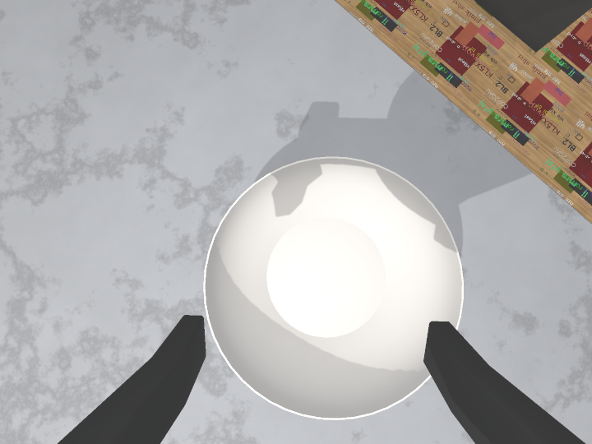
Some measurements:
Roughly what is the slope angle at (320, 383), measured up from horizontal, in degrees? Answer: 54 degrees
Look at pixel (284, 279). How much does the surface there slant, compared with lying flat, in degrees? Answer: 0 degrees
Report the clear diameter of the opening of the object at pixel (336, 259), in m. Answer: 0.18 meters
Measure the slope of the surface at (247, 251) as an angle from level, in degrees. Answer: 41 degrees
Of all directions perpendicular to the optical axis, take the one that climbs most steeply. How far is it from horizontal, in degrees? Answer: 4 degrees
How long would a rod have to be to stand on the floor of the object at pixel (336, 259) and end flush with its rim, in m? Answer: 0.05 meters
